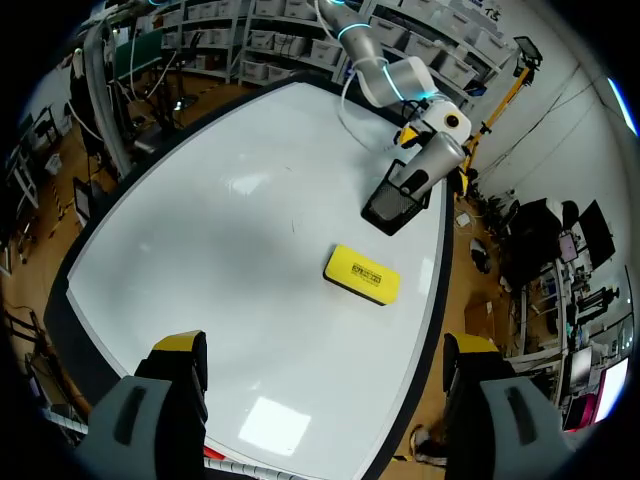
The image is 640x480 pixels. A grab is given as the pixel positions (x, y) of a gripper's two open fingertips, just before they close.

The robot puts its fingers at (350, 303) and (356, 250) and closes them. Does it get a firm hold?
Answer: Yes

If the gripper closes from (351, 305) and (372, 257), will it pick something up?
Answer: Yes

